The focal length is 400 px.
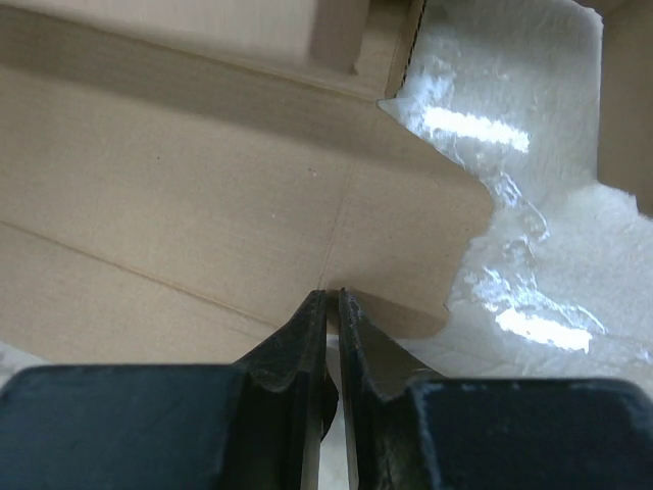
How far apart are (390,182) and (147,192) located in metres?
0.098

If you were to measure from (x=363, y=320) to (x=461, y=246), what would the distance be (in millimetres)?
50

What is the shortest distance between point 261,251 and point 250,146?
0.130ft

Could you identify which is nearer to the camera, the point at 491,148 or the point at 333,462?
the point at 491,148

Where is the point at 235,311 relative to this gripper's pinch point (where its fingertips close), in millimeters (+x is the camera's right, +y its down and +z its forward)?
(-39, 7, 14)

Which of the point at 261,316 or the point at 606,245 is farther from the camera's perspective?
the point at 261,316

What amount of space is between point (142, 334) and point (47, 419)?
15.7 centimetres

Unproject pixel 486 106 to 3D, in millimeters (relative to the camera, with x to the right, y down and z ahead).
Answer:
(49, -47, 129)

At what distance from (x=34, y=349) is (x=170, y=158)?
11.9cm

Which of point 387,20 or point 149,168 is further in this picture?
point 149,168

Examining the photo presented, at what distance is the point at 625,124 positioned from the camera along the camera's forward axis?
12.1cm

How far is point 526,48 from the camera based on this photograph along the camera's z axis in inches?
4.86

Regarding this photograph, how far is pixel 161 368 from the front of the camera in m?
0.034

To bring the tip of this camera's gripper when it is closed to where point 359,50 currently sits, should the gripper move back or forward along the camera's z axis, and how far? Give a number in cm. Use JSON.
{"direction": "back", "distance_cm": 1.8}

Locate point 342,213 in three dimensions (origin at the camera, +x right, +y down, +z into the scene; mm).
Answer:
(3, -14, 146)

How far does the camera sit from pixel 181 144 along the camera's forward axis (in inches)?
6.11

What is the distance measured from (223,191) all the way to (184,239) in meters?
0.027

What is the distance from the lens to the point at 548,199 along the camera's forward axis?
0.425ft

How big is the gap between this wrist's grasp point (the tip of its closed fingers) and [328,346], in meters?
0.019

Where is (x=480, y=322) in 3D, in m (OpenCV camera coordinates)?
(0.052, 0.025, 0.142)

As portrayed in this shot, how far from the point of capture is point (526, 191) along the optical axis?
13.1cm

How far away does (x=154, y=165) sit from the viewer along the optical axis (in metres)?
0.159

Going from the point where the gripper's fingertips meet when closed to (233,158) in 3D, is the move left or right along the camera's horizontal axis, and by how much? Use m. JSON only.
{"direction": "left", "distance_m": 0.037}

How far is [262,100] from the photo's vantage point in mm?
145

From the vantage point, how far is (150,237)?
0.543 feet
